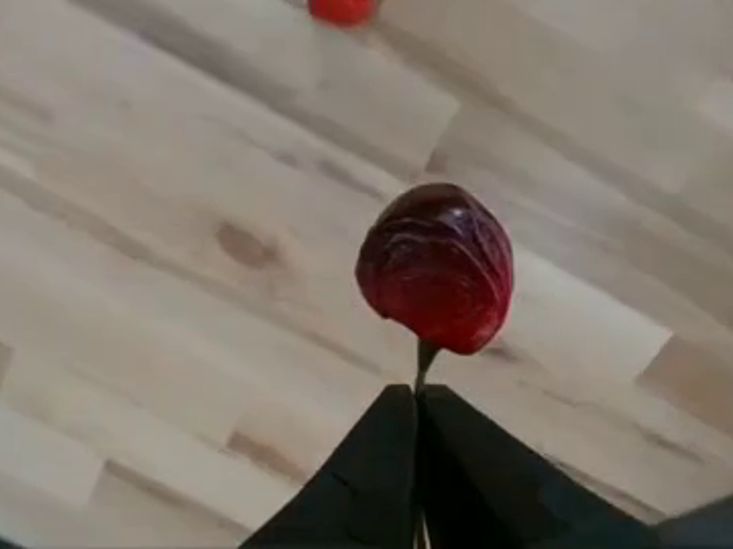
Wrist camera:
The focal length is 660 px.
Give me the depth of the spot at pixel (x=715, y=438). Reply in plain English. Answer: Relative to the camera, the spot at pixel (x=715, y=438) sits at a depth of 33.4 centimeters.
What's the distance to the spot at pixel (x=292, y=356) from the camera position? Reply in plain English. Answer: The spot at pixel (x=292, y=356) sits 34.2 centimeters from the camera.
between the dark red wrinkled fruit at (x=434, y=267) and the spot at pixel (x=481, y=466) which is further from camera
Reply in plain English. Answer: Of the dark red wrinkled fruit at (x=434, y=267) and the spot at pixel (x=481, y=466), the more distant from the viewpoint is the dark red wrinkled fruit at (x=434, y=267).
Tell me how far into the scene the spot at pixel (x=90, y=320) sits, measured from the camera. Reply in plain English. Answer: The distance from the camera to the spot at pixel (x=90, y=320) is 34.6 centimeters.
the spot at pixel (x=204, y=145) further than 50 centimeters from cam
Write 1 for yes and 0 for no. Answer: 0
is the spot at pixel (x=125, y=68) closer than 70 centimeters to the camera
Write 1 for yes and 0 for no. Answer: 1
